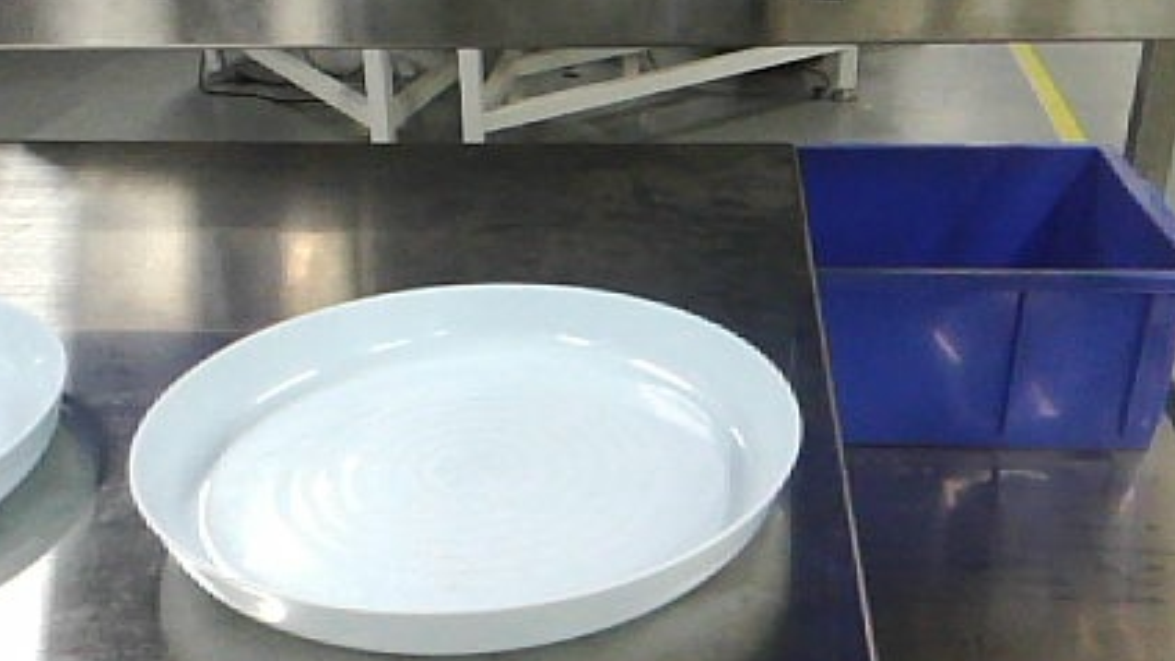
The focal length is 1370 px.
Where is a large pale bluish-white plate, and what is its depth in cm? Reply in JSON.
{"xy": [452, 468], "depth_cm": 40.1}
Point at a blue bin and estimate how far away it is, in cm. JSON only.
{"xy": [1004, 289], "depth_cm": 111.0}
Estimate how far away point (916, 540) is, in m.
1.085
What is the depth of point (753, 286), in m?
0.514
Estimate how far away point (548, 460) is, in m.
0.404
